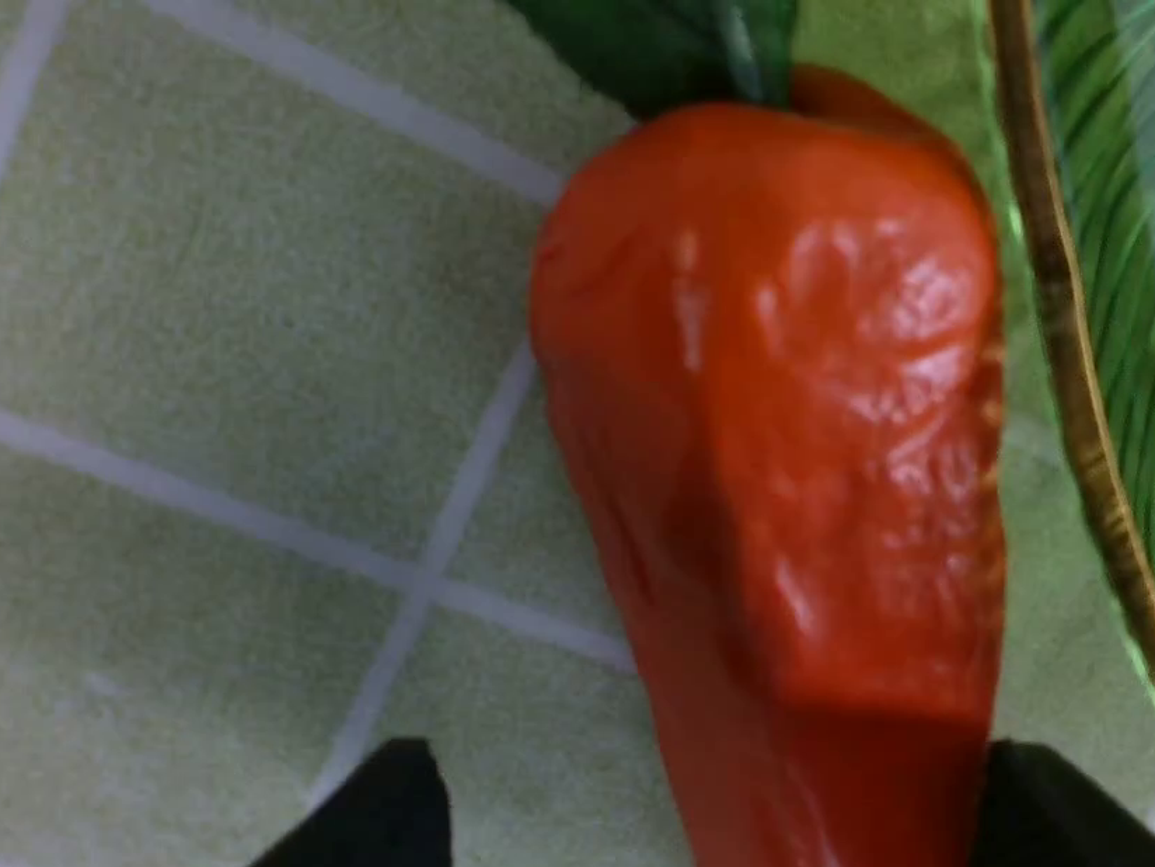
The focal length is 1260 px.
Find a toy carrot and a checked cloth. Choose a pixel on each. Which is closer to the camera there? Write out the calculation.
Toy carrot: pixel (781, 420), depth ≈ 9.2 cm
Checked cloth: pixel (136, 351), depth ≈ 11.2 cm
Depths: 9.2 < 11.2
Closer to the camera: toy carrot
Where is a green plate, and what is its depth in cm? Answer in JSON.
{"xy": [1091, 449], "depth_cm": 10.3}
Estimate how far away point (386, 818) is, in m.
0.10
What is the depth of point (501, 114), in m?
0.12
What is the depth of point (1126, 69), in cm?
13.0
